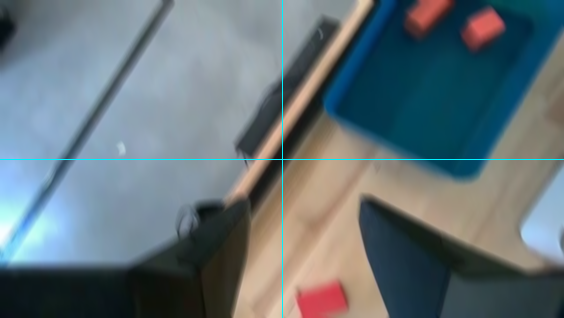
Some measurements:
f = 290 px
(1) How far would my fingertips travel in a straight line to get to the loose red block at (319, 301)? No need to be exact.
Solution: 308mm
